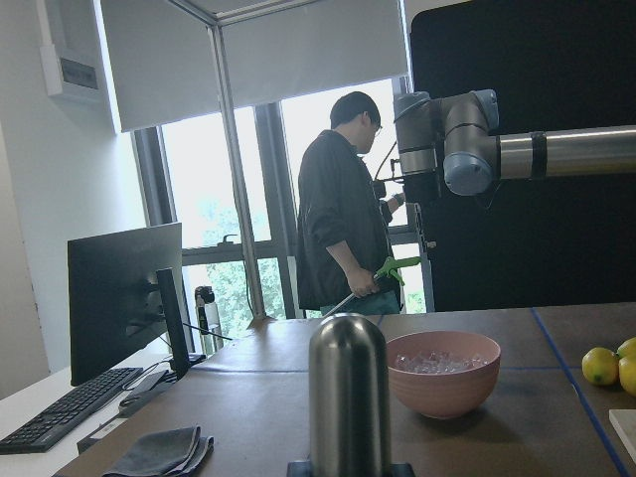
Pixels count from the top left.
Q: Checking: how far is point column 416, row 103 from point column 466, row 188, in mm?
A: 209 millimeters
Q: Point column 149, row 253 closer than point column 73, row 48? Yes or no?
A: yes
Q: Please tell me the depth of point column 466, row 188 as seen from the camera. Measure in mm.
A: 778 millimeters
